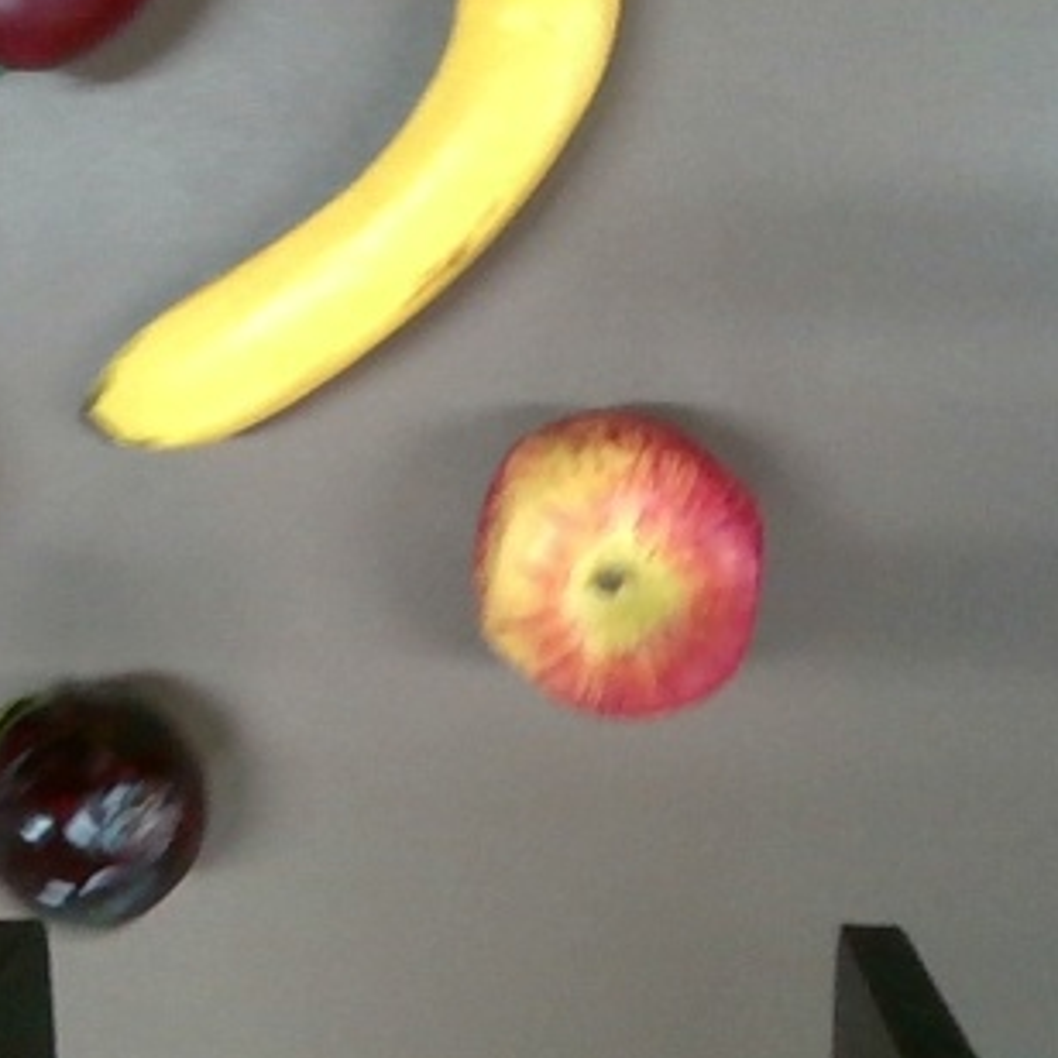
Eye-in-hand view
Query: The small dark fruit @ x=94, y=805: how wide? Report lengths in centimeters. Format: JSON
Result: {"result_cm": 6.1}
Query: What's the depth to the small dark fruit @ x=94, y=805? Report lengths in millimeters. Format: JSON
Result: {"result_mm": 326}
